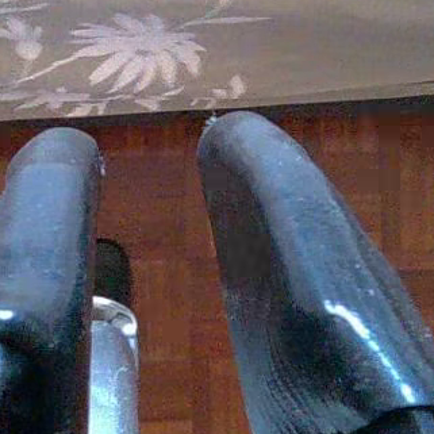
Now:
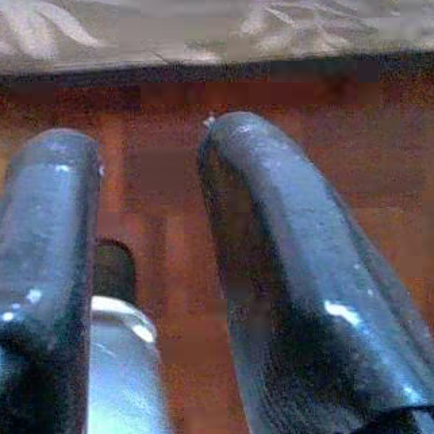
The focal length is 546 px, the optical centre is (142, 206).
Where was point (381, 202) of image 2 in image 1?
[145, 258]
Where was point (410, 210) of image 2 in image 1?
[174, 266]
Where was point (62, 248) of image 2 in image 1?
moved
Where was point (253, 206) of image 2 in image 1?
on the gripper
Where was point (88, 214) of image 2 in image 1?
on the gripper
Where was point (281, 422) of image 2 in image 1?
on the gripper
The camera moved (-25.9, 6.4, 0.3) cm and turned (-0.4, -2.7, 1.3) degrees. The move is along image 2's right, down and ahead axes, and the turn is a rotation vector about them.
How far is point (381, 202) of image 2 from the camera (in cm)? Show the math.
Same point in image 1: (145, 258)
Lens distortion: small
With the camera's turn undone = (145, 258) rotated by (0.4, 2.7, -1.3) degrees = (172, 254)
Parallax in x = 172 - 381 = -209 px
Pixels from centre = 172 - 142 = 30 px
Depth = (focal length * move right - pixels from centre * move ahead) / parallax = (546 * (-25.9) - 30 * 0.3) / (-209) = (-14141.4 - 9) / (-209) = -14150.4 / (-209) = 67.7 cm
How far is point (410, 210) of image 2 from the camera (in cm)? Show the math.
Same point in image 1: (174, 266)
Lens distortion: small
With the camera's turn undone = (174, 266) rotated by (0.4, 2.7, -1.3) degrees = (201, 261)
Parallax in x = 201 - 410 = -209 px
Pixels from centre = 201 - 142 = 59 px
Depth = (focal length * move right - pixels from centre * move ahead) / parallax = (546 * (-25.9) - 59 * 0.3) / (-209) = (-14141.4 - 17.7) / (-209) = -14159.1 / (-209) = 67.7 cm
